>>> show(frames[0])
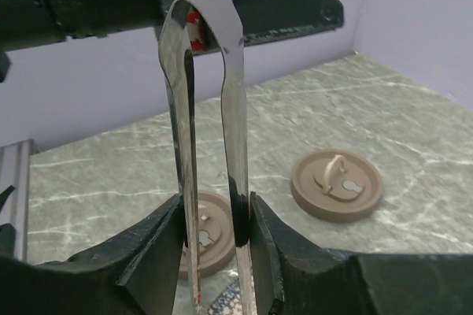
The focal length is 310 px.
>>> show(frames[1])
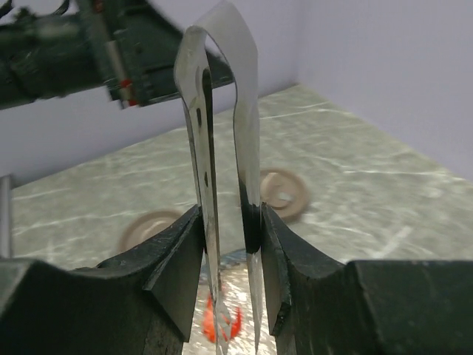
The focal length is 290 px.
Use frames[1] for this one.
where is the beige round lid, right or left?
left
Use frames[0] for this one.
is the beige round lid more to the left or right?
right
